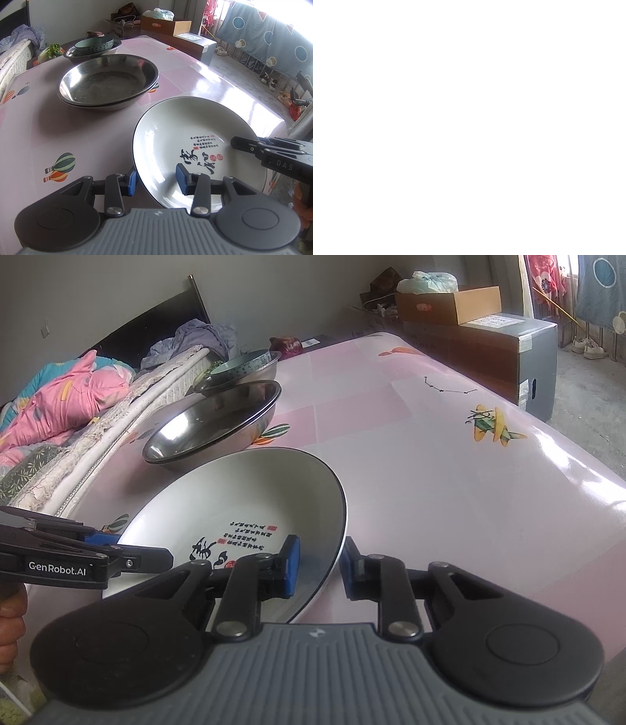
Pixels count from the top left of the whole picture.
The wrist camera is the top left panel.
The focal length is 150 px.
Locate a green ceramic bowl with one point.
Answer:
(94, 44)

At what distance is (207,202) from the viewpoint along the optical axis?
67mm

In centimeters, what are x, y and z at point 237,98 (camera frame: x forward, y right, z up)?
(30.9, 19.2, 8.5)

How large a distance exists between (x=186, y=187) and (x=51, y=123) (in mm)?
238

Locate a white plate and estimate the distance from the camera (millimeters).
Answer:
[176, 137], 194 millimeters

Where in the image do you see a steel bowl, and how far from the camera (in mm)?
(72, 55), 306 mm

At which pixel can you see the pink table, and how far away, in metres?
(58, 133), 0.196 metres

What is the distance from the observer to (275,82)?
150.0 cm

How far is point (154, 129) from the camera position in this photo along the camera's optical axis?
0.611 ft

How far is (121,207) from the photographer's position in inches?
2.49

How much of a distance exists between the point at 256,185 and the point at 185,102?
0.493 ft

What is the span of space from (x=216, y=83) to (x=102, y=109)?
11.01 inches

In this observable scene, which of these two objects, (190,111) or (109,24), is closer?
(190,111)

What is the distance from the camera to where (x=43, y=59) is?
0.413m

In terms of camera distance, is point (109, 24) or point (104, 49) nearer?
point (104, 49)

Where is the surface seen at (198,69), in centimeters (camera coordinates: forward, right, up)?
(37.4, 11.6, 18.4)

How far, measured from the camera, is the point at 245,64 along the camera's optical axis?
1.901 meters

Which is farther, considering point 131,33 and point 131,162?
point 131,33

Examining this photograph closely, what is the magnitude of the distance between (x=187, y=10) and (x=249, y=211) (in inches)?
69.59

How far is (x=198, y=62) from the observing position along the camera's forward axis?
410 millimetres

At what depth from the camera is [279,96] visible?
4.624ft
